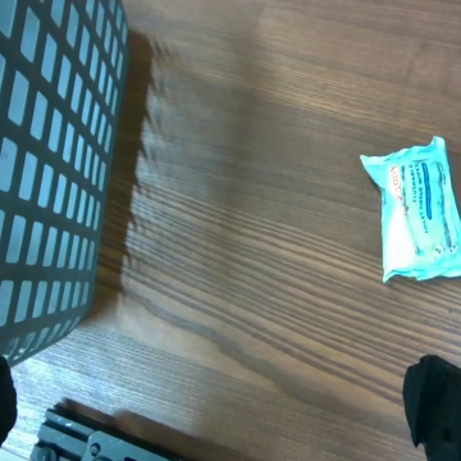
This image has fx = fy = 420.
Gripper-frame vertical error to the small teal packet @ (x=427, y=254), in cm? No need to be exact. 10 centimeters down
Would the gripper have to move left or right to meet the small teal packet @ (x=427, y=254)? right
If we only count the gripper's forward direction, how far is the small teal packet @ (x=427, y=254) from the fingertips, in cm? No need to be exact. 24 centimeters
